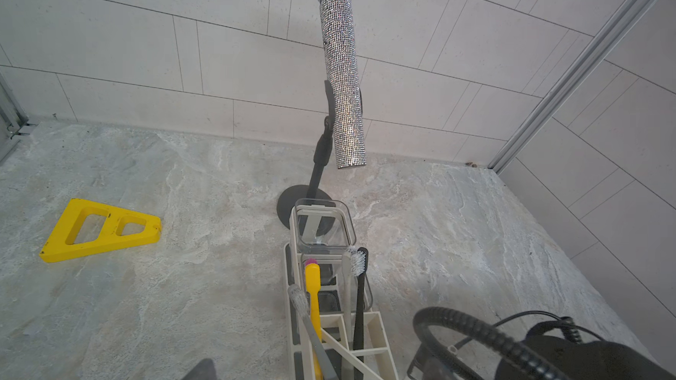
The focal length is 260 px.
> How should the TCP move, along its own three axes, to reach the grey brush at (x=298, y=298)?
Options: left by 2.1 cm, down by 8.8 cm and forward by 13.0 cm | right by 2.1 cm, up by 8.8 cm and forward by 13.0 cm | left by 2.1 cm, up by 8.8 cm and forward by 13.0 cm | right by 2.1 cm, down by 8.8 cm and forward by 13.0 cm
left by 2.1 cm, down by 8.8 cm and forward by 13.0 cm
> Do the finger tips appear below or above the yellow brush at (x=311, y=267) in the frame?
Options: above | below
below
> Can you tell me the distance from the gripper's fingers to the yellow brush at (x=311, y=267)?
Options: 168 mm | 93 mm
168 mm
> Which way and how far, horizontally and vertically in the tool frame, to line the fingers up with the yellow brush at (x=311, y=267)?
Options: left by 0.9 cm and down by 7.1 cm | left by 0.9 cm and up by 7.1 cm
left by 0.9 cm and down by 7.1 cm
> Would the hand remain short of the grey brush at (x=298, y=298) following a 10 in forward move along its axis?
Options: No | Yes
No
